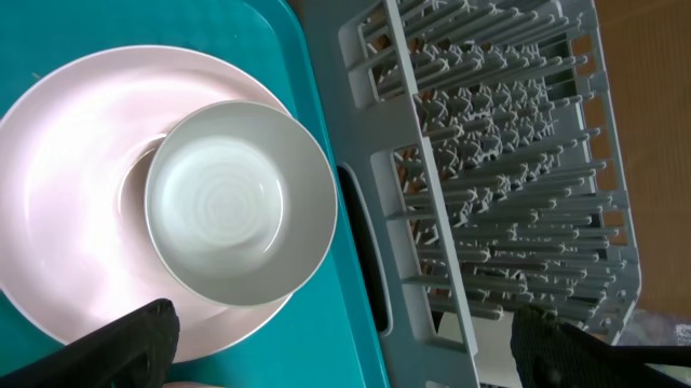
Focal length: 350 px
the round white plate at (84, 125) vertical misalignment, end effector frame (cm; positive means down) ... -2.3
side offset the round white plate at (84, 125) (cm; count left as positive) ... +14.2
end effector to the round white plate at (84, 125) axial (cm) ... 11.6
